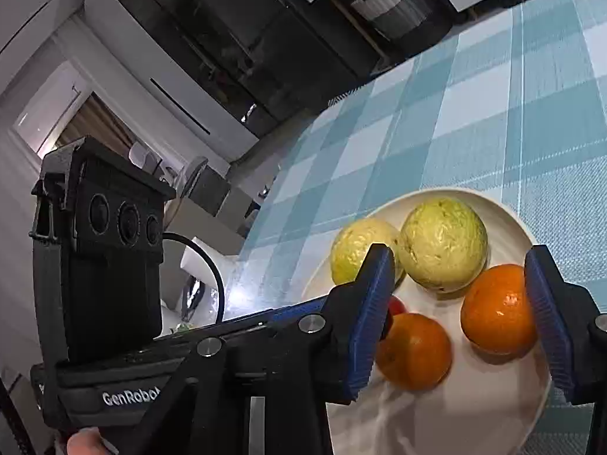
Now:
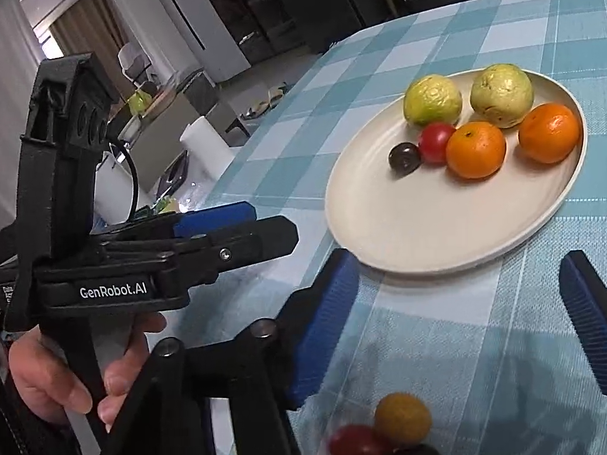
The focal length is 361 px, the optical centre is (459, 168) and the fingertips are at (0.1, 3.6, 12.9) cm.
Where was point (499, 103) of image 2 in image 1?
[430, 275]
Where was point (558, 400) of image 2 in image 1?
out of view
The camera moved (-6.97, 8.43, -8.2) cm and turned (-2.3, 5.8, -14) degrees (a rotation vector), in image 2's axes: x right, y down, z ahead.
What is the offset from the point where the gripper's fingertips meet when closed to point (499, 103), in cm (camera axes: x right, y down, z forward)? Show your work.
Match in image 1: (430, 275)
Lens distortion: small
Without the rotation = (430, 275) rotated by (2.3, -5.8, 14) degrees = (370, 247)
Disparity in y = 247 - 103 = 144 px
Pixels from centre = 247 - 168 = 79 px
Depth = (focal length × move down - pixels from centre × move ahead) / disparity = (361 × 8.43 - 79 × (-8.2)) / 144 = (3043.23 - (-647.8)) / 144 = 3691.03 / 144 = 25.6 cm
Right of the camera = (x - centre x) × depth / focal length = (499 - 459) × 25.6 / 361 = 2.8 cm
Down from the camera = (y - centre y) × depth / focal length = (103 - 168) × 25.6 / 361 = -4.6 cm
From the fingertips = (right, down, depth) - fingertips = (2.8, -4.6, 25.6) - (0.1, 3.6, 12.9) = (2.7, -8.2, 12.7) cm
Between the fingers? no
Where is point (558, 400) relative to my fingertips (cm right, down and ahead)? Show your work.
Match in image 1: out of view, so can't triangulate
Depth ≈ 13.9 cm
Right of the camera ≈ 4.7 cm
Down from the camera ≈ 10.9 cm
From the fingertips = (right, down, depth) - fingertips = (4.7, 10.9, 13.9) - (0.1, 3.6, 12.9) = (4.6, 7.3, 1.0) cm
Between the fingers? no
